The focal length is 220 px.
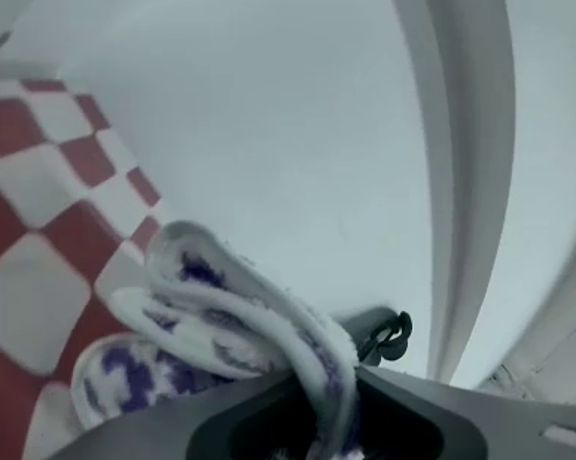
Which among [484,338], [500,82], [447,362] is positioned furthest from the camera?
[447,362]

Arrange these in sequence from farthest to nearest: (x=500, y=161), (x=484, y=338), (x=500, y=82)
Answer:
(x=484, y=338) > (x=500, y=161) > (x=500, y=82)

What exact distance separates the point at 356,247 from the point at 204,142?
0.454 metres

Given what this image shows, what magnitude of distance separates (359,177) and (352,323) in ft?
1.847

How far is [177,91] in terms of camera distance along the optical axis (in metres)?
0.361

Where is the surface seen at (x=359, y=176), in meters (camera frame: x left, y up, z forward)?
(-0.164, 0.129, 0.506)

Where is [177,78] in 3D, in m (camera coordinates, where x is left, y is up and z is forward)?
(0.197, 0.265, 0.350)

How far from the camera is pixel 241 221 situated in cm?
50.0

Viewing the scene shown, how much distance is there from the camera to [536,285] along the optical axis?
2.728 feet

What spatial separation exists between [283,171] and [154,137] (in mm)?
256

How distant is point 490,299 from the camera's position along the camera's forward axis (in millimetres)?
693

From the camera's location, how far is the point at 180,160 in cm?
41.6

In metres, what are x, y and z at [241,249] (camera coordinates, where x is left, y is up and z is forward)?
(0.109, -0.044, 0.530)

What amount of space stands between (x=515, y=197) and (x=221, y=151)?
0.746 meters

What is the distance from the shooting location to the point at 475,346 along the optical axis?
0.970 meters

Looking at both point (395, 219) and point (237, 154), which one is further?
point (395, 219)

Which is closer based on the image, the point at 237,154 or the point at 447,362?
the point at 237,154

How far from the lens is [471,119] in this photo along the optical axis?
461mm

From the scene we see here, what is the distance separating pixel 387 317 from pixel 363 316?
0.140 metres

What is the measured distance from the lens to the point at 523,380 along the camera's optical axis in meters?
1.847

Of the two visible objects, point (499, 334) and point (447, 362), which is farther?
point (447, 362)

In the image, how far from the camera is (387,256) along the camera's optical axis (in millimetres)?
651

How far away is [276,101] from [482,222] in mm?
698
